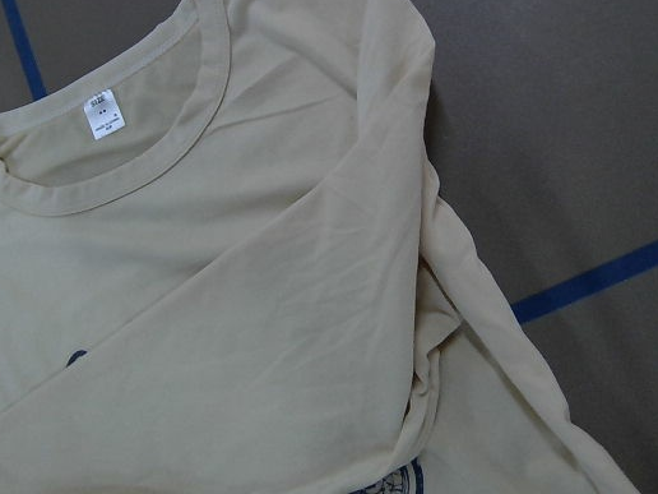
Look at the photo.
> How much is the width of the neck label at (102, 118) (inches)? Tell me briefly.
Probably around 0.9 in.
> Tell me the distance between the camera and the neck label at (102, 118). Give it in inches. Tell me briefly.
About 13.9 in.
